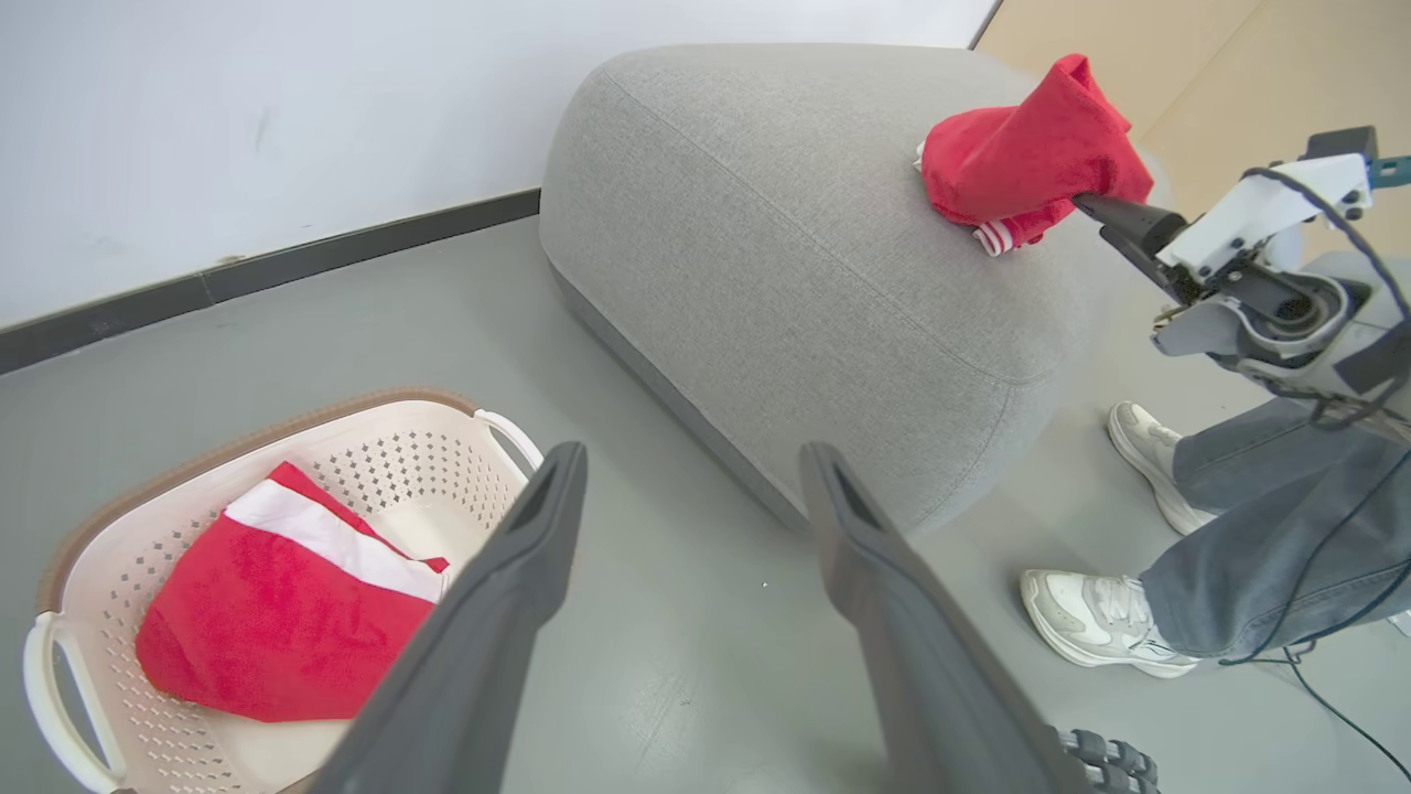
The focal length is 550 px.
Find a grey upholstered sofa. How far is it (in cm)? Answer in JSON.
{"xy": [773, 254], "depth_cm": 45.4}
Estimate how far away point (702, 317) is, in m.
0.517
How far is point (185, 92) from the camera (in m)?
0.467
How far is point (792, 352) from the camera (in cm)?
46.6
